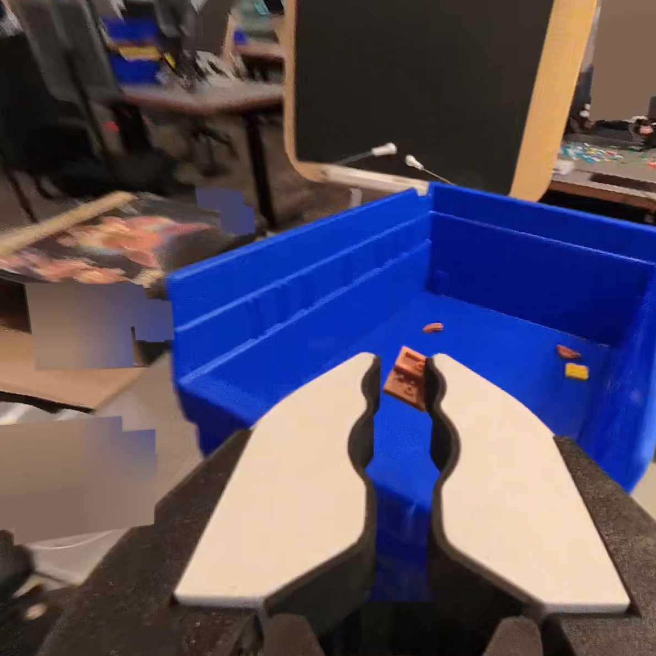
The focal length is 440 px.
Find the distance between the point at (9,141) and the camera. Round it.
The depth is 252 cm.
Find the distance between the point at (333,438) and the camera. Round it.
The depth is 9 cm.
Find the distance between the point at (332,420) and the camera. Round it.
The depth is 10 cm.
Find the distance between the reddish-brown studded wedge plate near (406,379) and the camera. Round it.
The depth is 14 cm.
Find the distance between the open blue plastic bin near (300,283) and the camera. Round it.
The depth is 30 cm.
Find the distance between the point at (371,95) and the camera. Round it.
The depth is 55 cm.
